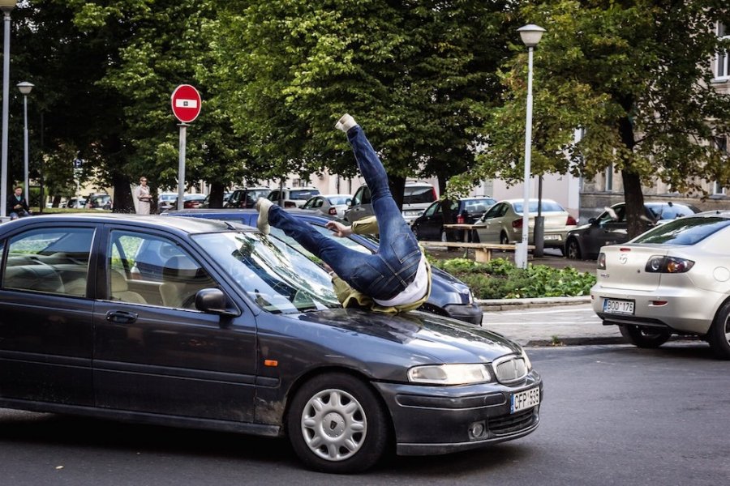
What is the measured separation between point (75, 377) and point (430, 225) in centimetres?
3014

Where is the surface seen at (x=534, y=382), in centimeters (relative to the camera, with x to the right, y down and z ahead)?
(105, 86, 699)

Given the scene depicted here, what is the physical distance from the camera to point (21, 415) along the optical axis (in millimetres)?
8461

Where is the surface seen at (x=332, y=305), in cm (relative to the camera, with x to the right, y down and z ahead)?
(-21, 41, 736)

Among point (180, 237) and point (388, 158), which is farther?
point (388, 158)

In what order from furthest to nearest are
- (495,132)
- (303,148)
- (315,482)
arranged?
(303,148), (495,132), (315,482)

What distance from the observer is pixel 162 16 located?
39875 millimetres

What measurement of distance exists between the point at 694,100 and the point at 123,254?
23.9 metres

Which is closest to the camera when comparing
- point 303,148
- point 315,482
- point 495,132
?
point 315,482

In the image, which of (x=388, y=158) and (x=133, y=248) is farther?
(x=388, y=158)

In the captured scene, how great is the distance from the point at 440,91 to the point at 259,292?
2475 centimetres

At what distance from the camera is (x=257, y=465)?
6812 mm

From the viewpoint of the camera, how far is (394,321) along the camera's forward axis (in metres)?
7.03

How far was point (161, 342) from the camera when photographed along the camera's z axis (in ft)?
22.7

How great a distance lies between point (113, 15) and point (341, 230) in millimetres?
34943

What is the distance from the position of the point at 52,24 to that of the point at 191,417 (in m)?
38.9

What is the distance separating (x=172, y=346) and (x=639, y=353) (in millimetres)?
7267

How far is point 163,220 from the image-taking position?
7480 mm

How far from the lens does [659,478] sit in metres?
6.57

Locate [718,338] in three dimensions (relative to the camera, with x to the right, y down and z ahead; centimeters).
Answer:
(373, 101, 1196)

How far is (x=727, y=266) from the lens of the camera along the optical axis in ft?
39.4

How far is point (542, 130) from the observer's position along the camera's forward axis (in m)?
26.9

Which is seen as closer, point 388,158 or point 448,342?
point 448,342
